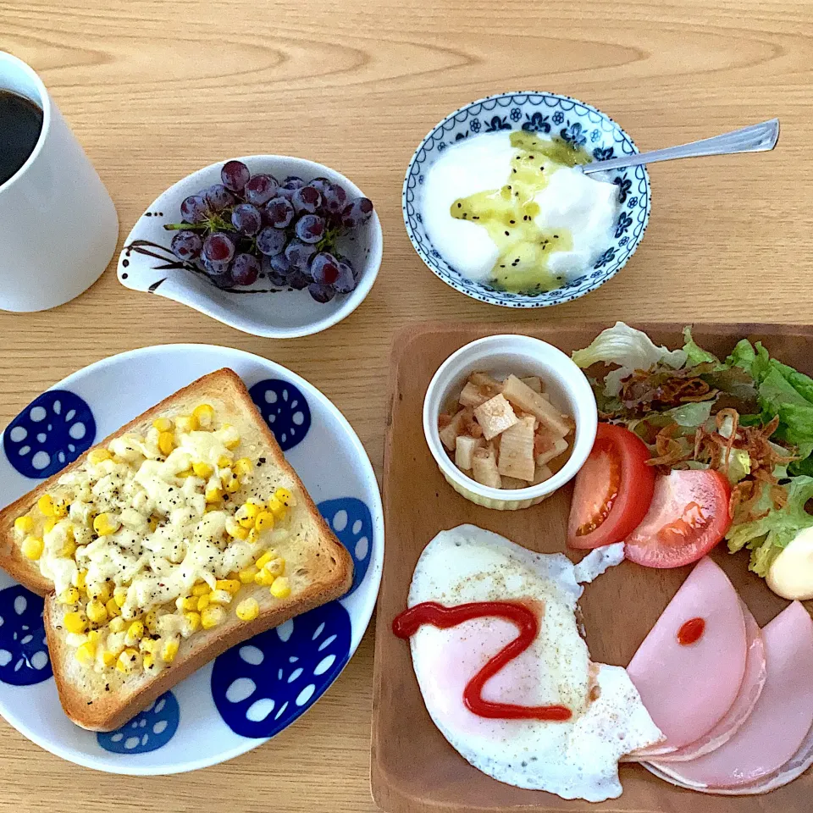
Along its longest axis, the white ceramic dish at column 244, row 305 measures 12.1 cm.
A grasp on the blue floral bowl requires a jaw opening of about 11.9 cm.
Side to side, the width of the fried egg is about 11.6 cm.
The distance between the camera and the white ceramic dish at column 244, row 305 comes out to 55.8 cm.
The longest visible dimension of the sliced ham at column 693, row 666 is 8.9 cm.
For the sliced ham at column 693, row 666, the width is 5.0 cm.
